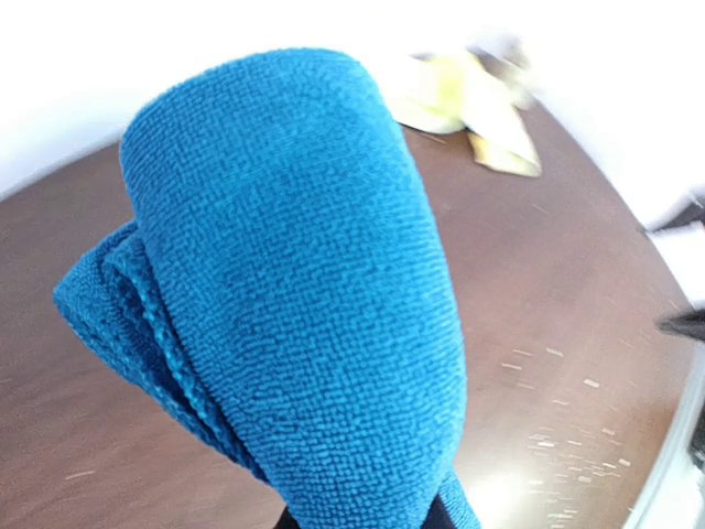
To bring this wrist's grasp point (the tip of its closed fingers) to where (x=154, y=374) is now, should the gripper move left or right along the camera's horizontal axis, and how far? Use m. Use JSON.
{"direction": "left", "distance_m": 0.041}

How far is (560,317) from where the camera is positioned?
389 millimetres

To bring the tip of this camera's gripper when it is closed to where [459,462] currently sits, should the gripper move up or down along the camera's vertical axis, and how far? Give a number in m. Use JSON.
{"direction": "down", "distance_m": 0.110}

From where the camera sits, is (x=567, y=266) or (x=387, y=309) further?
(x=567, y=266)

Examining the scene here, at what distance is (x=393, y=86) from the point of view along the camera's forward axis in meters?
0.449

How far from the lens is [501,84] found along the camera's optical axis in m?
0.521

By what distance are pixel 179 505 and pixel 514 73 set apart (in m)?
0.684

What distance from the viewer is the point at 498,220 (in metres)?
0.420

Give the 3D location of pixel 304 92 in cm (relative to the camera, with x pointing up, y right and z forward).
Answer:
(3.1, -1.0, 5.6)

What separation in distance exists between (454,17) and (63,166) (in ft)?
1.914

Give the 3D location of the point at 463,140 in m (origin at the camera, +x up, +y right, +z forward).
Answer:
(0.182, 0.136, 0.464)

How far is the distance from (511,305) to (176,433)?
0.340 meters

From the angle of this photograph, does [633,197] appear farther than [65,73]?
Yes

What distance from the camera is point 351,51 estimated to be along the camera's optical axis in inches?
17.57

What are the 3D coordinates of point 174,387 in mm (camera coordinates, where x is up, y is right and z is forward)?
(-21, -35, 62)

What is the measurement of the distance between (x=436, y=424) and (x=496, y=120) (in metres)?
0.498

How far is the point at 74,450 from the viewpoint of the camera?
8.13 inches

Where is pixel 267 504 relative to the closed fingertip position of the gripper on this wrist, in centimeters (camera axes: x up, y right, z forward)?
(-11.9, -7.3, 14.4)

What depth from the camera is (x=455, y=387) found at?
0.200 feet

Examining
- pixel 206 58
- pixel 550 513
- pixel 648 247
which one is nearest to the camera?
pixel 550 513

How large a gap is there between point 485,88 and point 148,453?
0.567 metres

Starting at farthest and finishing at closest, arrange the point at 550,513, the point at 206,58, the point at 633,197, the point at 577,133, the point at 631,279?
the point at 577,133
the point at 633,197
the point at 631,279
the point at 206,58
the point at 550,513

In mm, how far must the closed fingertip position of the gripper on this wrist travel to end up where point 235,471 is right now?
199

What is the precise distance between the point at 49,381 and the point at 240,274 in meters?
0.300

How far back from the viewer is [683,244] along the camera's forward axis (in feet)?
1.640

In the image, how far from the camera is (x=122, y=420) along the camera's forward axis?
0.754 ft

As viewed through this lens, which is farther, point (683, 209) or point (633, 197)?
point (633, 197)
